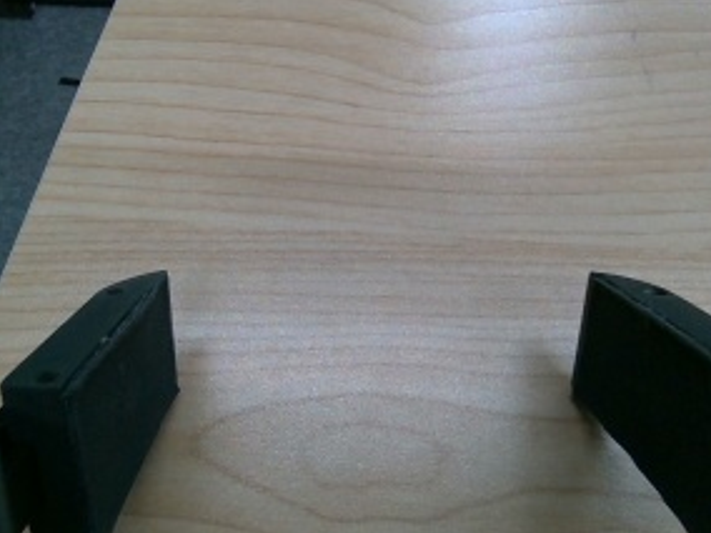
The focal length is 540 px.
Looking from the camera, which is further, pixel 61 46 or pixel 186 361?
pixel 61 46

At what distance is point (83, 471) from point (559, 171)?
11.6cm

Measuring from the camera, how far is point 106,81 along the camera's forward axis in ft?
0.460

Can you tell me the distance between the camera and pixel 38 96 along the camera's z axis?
102.7 cm

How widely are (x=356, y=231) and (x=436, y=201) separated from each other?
2.0 cm

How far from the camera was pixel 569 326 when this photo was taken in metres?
0.112

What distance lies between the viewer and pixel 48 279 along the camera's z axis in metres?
0.111

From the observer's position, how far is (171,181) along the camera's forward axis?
0.410 ft

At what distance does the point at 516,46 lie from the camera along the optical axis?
15.3cm

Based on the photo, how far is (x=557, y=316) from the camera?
0.113m

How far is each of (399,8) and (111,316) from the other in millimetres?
127

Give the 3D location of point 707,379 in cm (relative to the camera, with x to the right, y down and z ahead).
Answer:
(4.2, 1.4, 6.7)

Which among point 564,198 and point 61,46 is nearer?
point 564,198

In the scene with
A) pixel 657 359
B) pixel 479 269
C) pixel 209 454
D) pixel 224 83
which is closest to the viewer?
pixel 657 359

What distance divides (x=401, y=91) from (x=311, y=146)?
0.098 ft

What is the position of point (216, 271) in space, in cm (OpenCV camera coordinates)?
(-3.0, 0.1, 11.4)

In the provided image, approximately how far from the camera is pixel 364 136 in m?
0.134

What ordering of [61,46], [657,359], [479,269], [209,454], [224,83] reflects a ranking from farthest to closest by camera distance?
[61,46] > [224,83] > [479,269] > [209,454] > [657,359]

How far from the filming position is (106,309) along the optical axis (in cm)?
7.5

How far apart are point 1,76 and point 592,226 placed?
4.131 ft

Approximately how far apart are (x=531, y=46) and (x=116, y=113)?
0.113m

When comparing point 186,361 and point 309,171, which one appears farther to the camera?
point 309,171

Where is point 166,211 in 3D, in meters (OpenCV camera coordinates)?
(-0.043, -0.012, 0.121)
